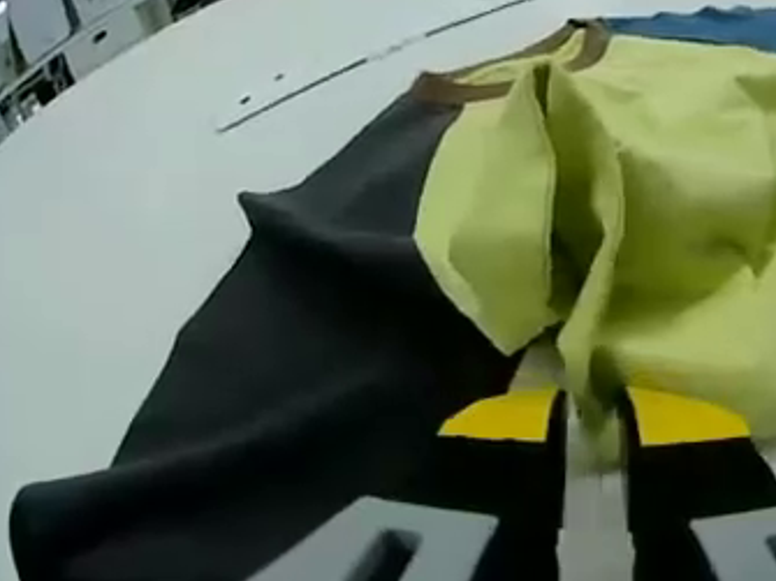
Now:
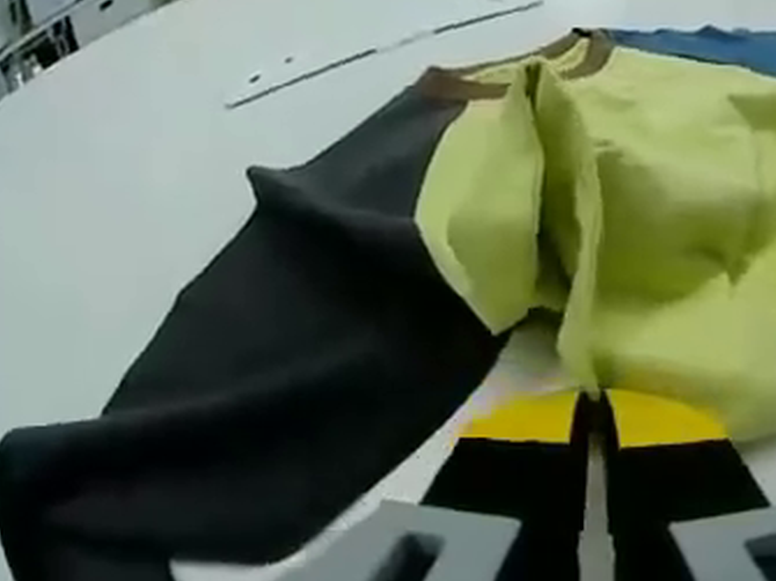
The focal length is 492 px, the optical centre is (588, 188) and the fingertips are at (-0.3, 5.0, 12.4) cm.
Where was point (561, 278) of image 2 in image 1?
[572, 291]
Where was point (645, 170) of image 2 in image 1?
[654, 164]
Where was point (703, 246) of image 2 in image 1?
[722, 239]
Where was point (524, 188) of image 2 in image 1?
[536, 195]
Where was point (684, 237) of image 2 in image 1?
[701, 231]
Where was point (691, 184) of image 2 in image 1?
[703, 174]
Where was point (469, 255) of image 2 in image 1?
[475, 272]
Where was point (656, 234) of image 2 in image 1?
[670, 232]
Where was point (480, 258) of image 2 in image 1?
[488, 274]
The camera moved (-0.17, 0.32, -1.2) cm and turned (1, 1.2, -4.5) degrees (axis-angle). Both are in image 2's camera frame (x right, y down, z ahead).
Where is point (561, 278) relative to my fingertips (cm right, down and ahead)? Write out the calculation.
Same point in image 1: (572, 291)
Lens distortion: small
Without the rotation = (572, 291) rotated by (-1, -1.2, 4.5) degrees = (553, 298)
Disparity in y = 298 - 278 = 20 px
Pixels from centre = 298 - 188 = 110 px
Depth = (focal length × move down - pixels from centre × move ahead) / disparity = (492 × 0.32 - 110 × (-1.2)) / 20 = (157.44 - (-132)) / 20 = 289.44 / 20 = 14.5 cm
Right of the camera = (x - centre x) × depth / focal length = (561 - 588) × 14.5 / 492 = -0.8 cm
Down from the camera = (y - centre y) × depth / focal length = (278 - 188) × 14.5 / 492 = 2.7 cm
From the fingertips = (right, down, depth) - fingertips = (-0.8, 2.7, 14.5) - (-0.3, 5.0, 12.4) = (-0.5, -2.3, 2.1) cm
If I closed now, would that point be between the fingertips? no
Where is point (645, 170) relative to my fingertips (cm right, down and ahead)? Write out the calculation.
Same point in image 1: (654, 164)
Lens distortion: small
Without the rotation = (654, 164) rotated by (-1, -1.2, 4.5) degrees = (645, 177)
Disparity in y = 177 - 170 = 7 px, too small to triangulate
Estimated depth ≈ 15.3 cm
Right of the camera = (x - centre x) × depth / focal length = (645 - 588) × 15.3 / 492 = 1.8 cm
Down from the camera = (y - centre y) × depth / focal length = (170 - 188) × 15.3 / 492 = -0.6 cm
From the fingertips = (right, down, depth) - fingertips = (1.8, -0.6, 15.3) - (-0.3, 5.0, 12.4) = (2.1, -5.6, 2.9) cm
If I closed now, would that point be between the fingertips? no
